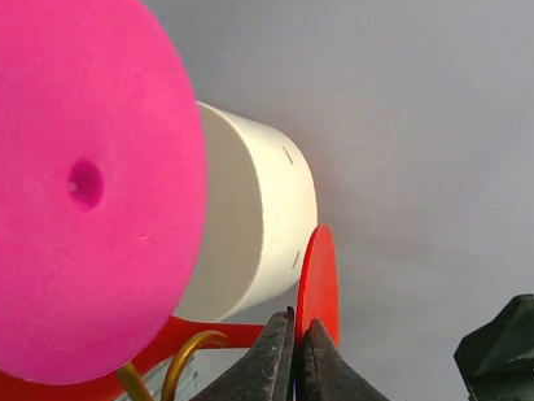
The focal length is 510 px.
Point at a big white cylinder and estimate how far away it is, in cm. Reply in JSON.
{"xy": [259, 225], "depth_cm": 45.4}
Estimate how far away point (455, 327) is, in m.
0.647
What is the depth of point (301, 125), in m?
0.642
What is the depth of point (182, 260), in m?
0.124
